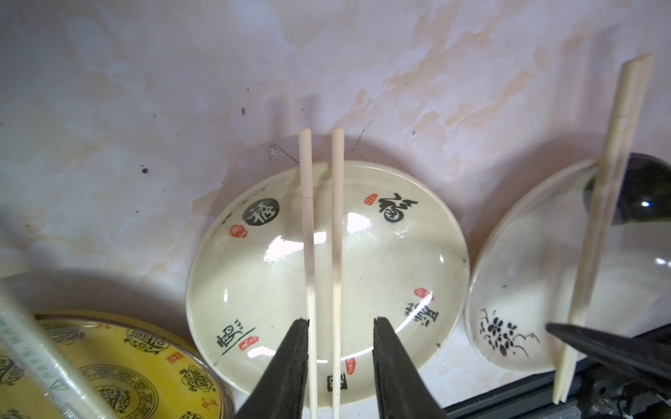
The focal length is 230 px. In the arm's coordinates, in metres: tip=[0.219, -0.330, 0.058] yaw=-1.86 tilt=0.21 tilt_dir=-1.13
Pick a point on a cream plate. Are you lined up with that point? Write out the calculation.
Cream plate: at (381, 272)
Spot straight below the gripper: (326, 268)
Offset right in the image ≈ 0.034 m
Offset up in the image ≈ -0.006 m
Image right, in the arm's axes = (cos(yaw), sin(yaw)) = (cos(-1.86), sin(-1.86)) = (-0.285, -0.958)
Image up, in the arm's axes = (-sin(yaw), cos(yaw)) = (0.958, -0.285)
Move = offset right * image right + offset up * image up = 0.034 * (-0.285, -0.958) + (-0.006) * (0.958, -0.285) = (-0.015, -0.031) m
Goal = tip + move = (0.219, -0.330) + (-0.015, -0.031) = (0.204, -0.361) m
Length of the move = sqrt((-0.015)^2 + (-0.031)^2) = 0.034 m
Lined up (within 0.02 m)? 0.034 >= 0.02, so no
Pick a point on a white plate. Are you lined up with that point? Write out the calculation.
White plate: at (516, 290)
Spot straight below the gripper: (326, 268)
Offset right in the image ≈ 0.135 m
Offset up in the image ≈ -0.032 m
Image right, in the arm's axes = (cos(yaw), sin(yaw)) = (cos(-1.86), sin(-1.86)) = (-0.285, -0.958)
Image up, in the arm's axes = (-sin(yaw), cos(yaw)) = (0.958, -0.285)
Move = offset right * image right + offset up * image up = 0.135 * (-0.285, -0.958) + (-0.032) * (0.958, -0.285) = (-0.069, -0.120) m
Goal = tip + move = (0.219, -0.330) + (-0.069, -0.120) = (0.150, -0.450) m
Length of the move = sqrt((-0.069)^2 + (-0.120)^2) = 0.138 m
Lined up (within 0.02 m)? 0.138 >= 0.02, so no
